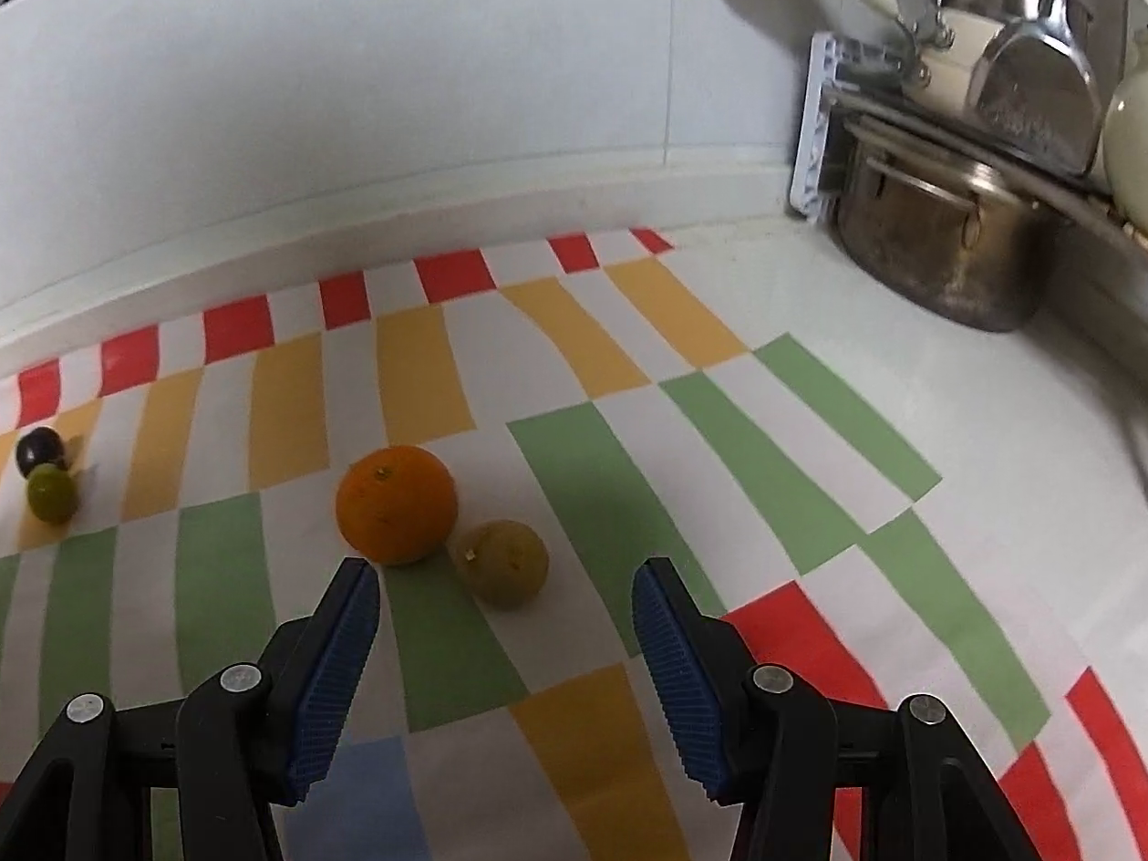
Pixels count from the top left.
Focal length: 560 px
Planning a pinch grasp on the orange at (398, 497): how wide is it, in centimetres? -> 4.2
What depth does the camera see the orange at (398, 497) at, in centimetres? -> 17.4
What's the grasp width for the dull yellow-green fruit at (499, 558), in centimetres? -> 2.7
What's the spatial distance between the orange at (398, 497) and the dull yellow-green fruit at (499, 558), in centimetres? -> 3.8
